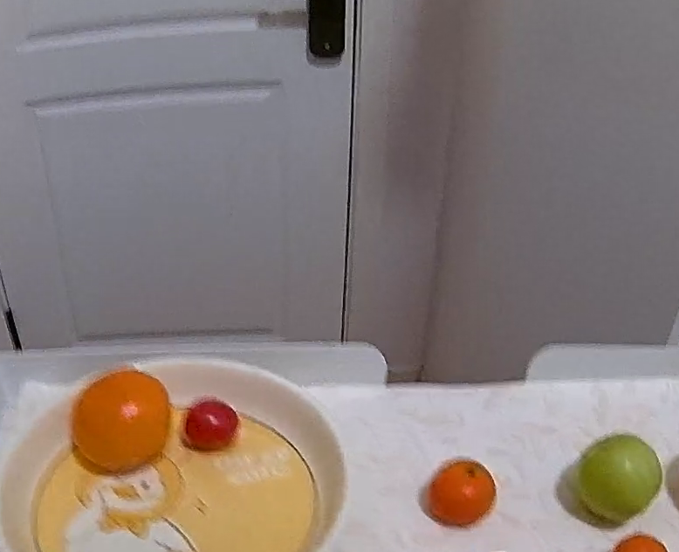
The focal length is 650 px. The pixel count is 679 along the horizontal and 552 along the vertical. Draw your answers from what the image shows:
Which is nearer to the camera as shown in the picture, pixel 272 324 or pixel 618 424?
pixel 618 424

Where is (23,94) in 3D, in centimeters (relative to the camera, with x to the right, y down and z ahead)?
(-59.5, -37.9, 113.0)

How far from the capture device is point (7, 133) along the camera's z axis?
1.160 m

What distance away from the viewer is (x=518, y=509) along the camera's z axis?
0.358 meters

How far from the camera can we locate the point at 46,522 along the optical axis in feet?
1.039

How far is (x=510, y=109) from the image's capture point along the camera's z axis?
0.941m

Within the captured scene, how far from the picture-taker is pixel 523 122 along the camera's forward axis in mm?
905

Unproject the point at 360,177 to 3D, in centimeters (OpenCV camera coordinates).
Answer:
(4.4, -19.8, 130.0)

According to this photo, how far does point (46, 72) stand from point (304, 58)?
48.4cm

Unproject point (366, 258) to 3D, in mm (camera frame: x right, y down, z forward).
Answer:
(57, -37, 1395)

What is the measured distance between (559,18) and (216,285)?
2.978ft

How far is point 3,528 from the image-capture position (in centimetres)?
28.1

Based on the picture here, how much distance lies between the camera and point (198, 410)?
0.373 metres

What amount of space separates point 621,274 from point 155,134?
2.946ft

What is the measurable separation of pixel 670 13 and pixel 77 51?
39.23 inches

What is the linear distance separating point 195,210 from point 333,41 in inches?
17.28

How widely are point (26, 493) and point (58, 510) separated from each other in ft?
0.070

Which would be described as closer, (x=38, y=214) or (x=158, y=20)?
(x=158, y=20)

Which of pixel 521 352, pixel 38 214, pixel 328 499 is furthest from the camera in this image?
pixel 38 214

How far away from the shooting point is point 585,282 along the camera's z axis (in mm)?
727

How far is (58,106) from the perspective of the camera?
45.45 inches

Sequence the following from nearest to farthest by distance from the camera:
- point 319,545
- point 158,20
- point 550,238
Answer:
point 319,545 < point 550,238 < point 158,20

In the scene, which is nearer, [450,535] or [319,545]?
[319,545]
